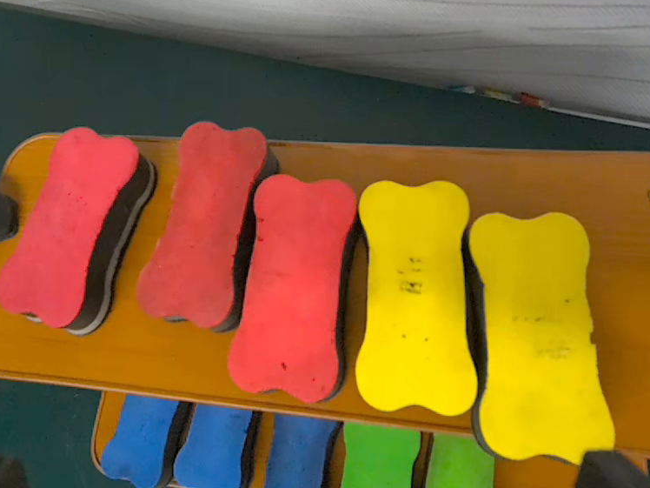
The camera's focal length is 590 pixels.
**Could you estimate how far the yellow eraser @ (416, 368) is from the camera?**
17.8 centimeters

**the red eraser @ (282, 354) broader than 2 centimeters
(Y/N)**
Y

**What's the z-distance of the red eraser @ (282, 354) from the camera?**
19.0 centimeters

